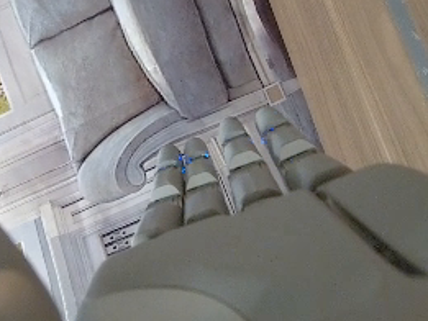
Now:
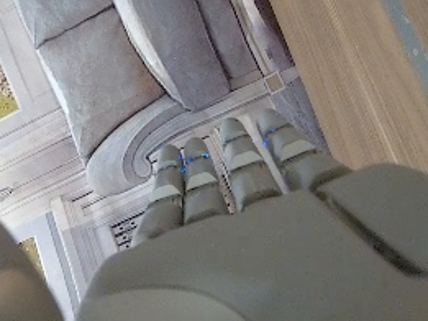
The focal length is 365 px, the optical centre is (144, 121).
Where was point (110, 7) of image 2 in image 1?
[108, 9]
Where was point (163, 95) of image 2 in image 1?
[159, 102]
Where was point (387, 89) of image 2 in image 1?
[393, 107]
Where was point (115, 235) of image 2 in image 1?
[105, 244]
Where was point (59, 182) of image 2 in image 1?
[50, 187]
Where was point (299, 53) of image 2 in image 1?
[301, 63]
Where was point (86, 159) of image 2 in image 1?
[78, 164]
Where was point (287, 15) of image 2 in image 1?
[290, 25]
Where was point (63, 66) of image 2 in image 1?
[57, 67]
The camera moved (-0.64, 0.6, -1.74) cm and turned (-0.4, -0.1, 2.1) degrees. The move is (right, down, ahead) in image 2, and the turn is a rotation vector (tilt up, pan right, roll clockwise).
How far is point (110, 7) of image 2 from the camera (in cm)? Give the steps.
In image 1: (108, 9)
Lens distortion: small, but non-square pixels can throw off triangulation
Depth ~ 60.4 cm
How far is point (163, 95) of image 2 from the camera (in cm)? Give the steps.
In image 1: (159, 102)
Lens distortion: small
Corrected for the turn = (159, 102) rotated by (0.4, 0.1, -2.1) degrees = (159, 99)
Parallax in x = 159 - 163 = -4 px, too small to triangulate
Depth ~ 58.6 cm
